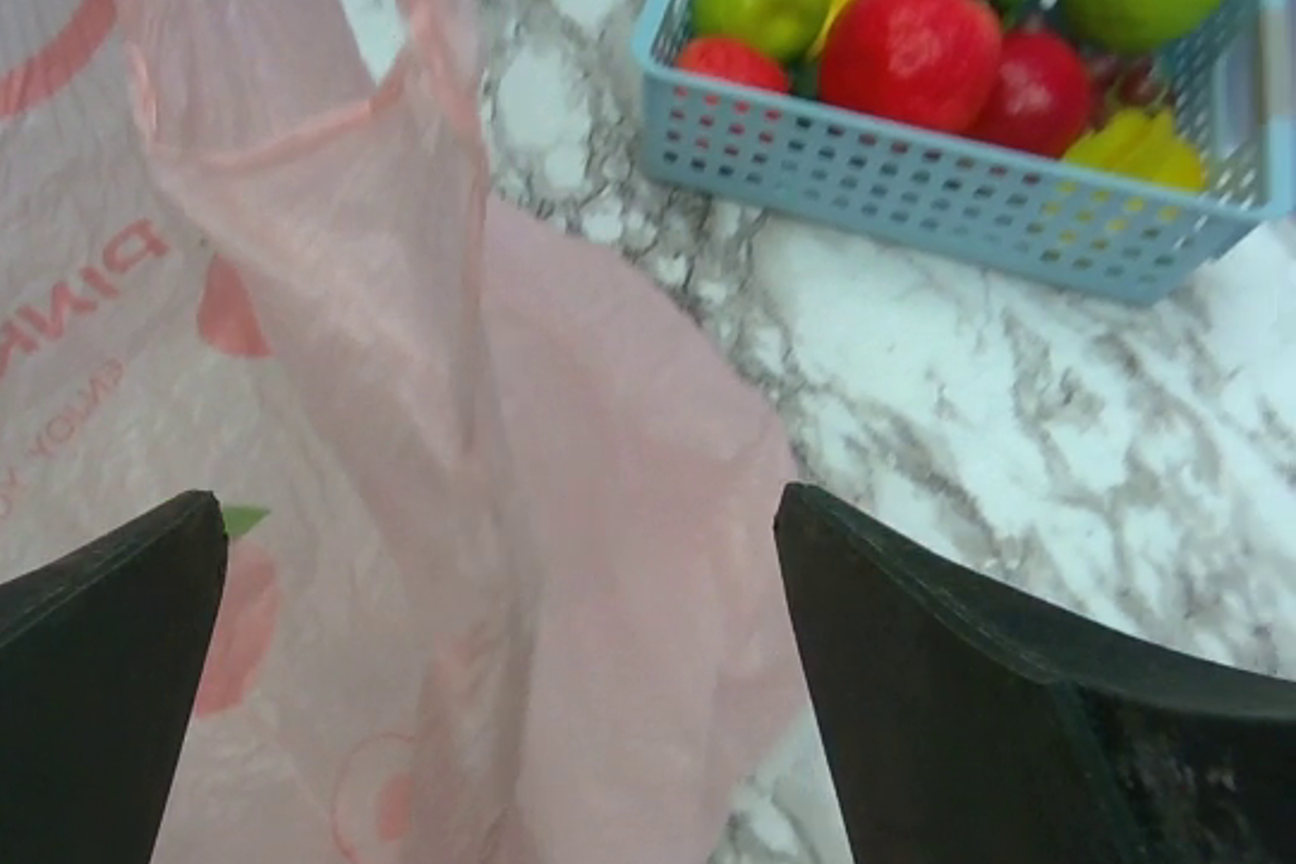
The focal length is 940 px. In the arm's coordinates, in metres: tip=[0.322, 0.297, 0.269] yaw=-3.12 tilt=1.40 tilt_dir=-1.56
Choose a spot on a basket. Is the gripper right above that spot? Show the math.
Basket: at (1064, 226)
Spot straight below the gripper: (509, 764)
Offset right in the picture: about 0.259 m
Offset up in the picture: about 0.223 m
Picture right, in the arm's axes = (cos(yaw), sin(yaw)) = (cos(-3.12), sin(-3.12)) = (-1.000, -0.022)
Picture up, in the arm's axes = (-sin(yaw), cos(yaw)) = (0.022, -1.000)
Move = offset right * picture right + offset up * picture up = 0.259 * (-1.000, -0.022) + 0.223 * (0.022, -1.000) = (-0.254, -0.229) m
Target = tip + move = (0.322, 0.297) + (-0.254, -0.229) = (0.068, 0.068) m
Length of the move = sqrt((-0.254)^2 + (-0.229)^2) = 0.342 m
Lined up (within 0.02 m)? 0.342 >= 0.02, so no
